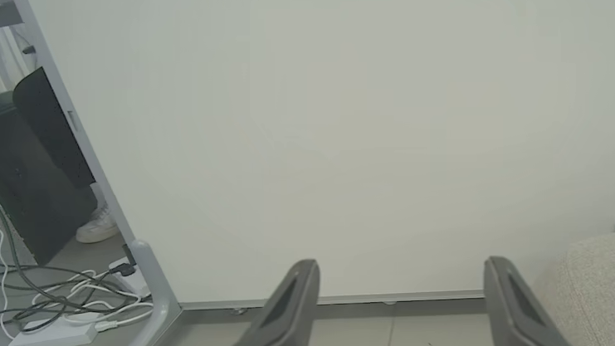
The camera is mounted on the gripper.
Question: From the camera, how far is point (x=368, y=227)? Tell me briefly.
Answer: Roughly 766 millimeters from the viewpoint.

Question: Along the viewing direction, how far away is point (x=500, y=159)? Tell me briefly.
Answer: 652 millimeters or so.

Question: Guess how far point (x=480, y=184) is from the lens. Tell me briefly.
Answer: It's 677 millimeters away.

